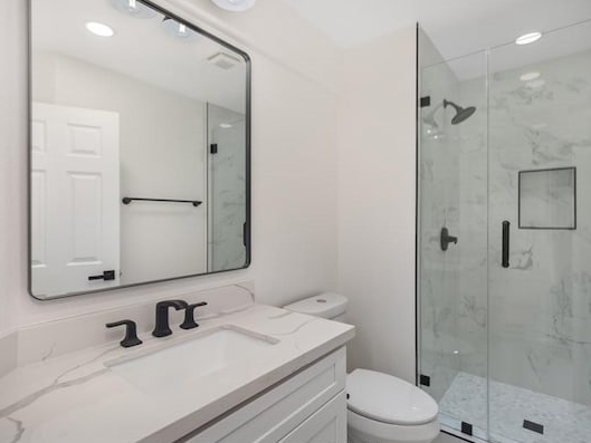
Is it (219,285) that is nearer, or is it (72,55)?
(72,55)

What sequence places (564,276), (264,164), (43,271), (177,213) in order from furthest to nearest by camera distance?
(564,276)
(264,164)
(177,213)
(43,271)

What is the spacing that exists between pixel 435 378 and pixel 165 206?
5.98 feet

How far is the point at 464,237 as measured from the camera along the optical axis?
220cm

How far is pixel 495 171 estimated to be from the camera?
2196 millimetres

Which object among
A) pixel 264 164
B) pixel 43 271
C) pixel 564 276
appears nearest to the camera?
pixel 43 271

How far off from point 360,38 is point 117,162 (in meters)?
1.65

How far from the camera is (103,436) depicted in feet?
1.95

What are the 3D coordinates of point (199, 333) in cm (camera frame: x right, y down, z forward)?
(-34, 40, 115)

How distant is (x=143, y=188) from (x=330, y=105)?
132 cm

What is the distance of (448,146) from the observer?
7.06 ft

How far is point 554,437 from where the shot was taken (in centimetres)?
164

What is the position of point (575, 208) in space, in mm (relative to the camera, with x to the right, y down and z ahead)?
(1817, -87, 1982)

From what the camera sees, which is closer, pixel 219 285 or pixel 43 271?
pixel 43 271

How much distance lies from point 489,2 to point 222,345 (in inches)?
83.7

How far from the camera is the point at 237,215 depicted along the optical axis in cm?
147

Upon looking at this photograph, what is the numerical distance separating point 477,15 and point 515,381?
7.70 feet

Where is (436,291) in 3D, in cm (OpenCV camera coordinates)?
(91, 45, 201)

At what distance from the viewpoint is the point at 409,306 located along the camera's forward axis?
182 cm

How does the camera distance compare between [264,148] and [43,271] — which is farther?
[264,148]

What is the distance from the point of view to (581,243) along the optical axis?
6.47ft

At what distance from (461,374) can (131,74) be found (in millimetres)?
2545

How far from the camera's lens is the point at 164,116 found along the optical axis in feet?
4.03
